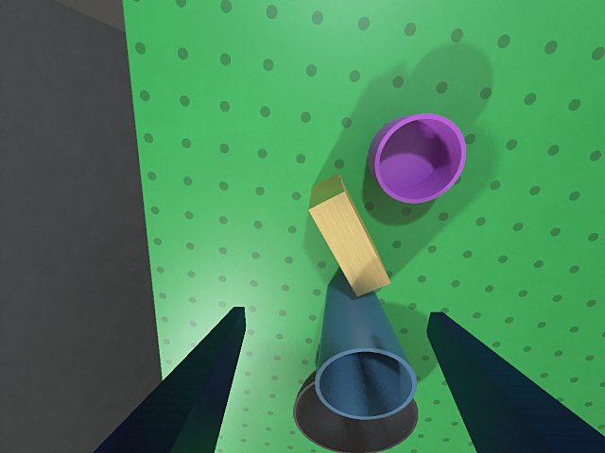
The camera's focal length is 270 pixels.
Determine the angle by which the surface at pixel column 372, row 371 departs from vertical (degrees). ~6°
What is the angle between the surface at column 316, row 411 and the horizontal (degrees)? ~54°
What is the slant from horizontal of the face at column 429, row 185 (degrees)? ~89°
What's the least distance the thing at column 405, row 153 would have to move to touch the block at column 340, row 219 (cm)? ~2.4 cm
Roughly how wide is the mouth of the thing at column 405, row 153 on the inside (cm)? ~5.7 cm
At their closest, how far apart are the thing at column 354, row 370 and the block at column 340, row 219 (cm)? ~1.3 cm
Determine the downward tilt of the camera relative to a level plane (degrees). ~68°
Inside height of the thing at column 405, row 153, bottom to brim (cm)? ~3.5 cm
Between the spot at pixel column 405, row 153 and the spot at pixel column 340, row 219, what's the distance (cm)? ~9.2 cm
